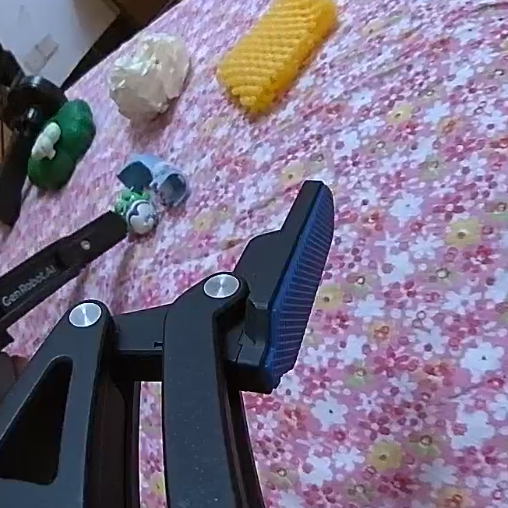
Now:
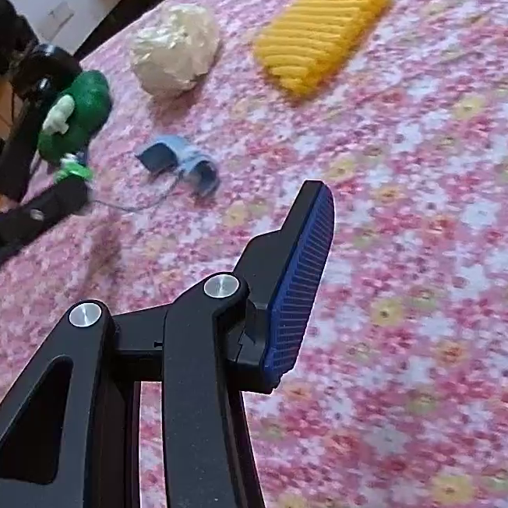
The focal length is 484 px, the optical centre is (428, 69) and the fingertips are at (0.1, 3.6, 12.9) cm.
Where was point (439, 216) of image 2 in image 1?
[371, 211]
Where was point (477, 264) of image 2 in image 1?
[403, 251]
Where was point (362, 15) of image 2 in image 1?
[310, 37]
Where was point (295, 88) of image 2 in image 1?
[252, 105]
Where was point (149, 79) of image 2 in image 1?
[126, 104]
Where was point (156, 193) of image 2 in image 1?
[134, 207]
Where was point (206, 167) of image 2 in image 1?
[176, 180]
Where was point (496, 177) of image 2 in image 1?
[420, 174]
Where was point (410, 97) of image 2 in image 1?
[350, 107]
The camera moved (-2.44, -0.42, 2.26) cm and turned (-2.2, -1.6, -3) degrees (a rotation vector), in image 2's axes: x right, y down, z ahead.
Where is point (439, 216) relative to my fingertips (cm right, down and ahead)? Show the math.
In image 1: (371, 211)
Lens distortion: small
Corrected for the turn = (371, 211) rotated by (2.2, 1.6, 3) degrees = (378, 188)
Disparity in x = 378 - 439 = -61 px
Pixels from centre = 378 - 428 = -50 px
Depth = (focal length * move right - pixels from centre * move ahead) / disparity = (484 * (-2.44) - (-50) * 2.26) / (-61) = (-1180.96 - (-113)) / (-61) = -1067.96 / (-61) = 17.5 cm
Right of the camera: about 0.4 cm
Down from the camera: about 5.5 cm
From the fingertips = (right, down, depth) - fingertips = (0.4, 5.5, 17.5) - (0.1, 3.6, 12.9) = (0.3, 1.9, 4.6) cm
Between the fingers? no
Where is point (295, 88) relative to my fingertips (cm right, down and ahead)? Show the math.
In image 1: (252, 105)
Lens distortion: too large to triangulate
Estimated depth: about 23.4 cm
Right of the camera: about -6.6 cm
Down from the camera: about 1.0 cm
From the fingertips = (right, down, depth) - fingertips = (-6.6, 1.0, 23.4) - (0.1, 3.6, 12.9) = (-6.7, -2.6, 10.5) cm
Between the fingers? no
